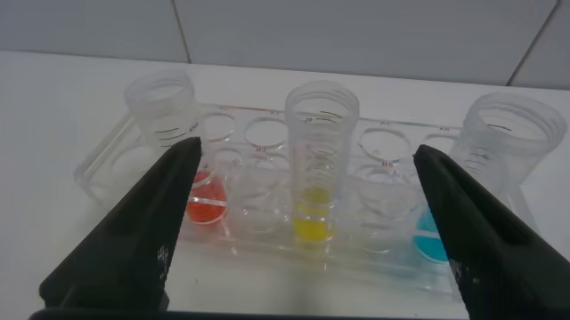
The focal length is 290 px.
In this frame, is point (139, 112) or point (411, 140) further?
point (411, 140)

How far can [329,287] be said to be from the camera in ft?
0.61

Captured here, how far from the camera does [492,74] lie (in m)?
0.33

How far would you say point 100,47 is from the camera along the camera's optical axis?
1.314 ft

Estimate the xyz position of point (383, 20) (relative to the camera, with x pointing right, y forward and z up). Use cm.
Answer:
(10.8, 31.0, 15.4)

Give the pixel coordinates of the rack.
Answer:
[267,178]

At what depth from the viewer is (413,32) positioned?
0.31m

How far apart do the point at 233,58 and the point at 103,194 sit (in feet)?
0.75

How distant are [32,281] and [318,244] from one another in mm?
196

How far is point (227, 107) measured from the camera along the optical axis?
313 millimetres

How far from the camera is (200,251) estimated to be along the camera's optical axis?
206mm

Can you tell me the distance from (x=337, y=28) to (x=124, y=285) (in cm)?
33.0

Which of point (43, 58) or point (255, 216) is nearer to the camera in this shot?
point (255, 216)

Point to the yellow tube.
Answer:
(318,160)

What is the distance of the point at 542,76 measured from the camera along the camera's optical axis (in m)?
0.32

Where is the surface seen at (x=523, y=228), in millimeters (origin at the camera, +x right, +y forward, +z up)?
(65, 77, -18)

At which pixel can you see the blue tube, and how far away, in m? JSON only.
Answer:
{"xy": [499, 169], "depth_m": 0.115}

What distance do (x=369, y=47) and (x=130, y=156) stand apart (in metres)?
0.28

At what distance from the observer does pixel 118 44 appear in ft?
1.28

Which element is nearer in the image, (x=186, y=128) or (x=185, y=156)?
(x=185, y=156)

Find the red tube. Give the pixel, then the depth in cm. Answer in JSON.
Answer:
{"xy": [174, 133], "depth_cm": 13.5}
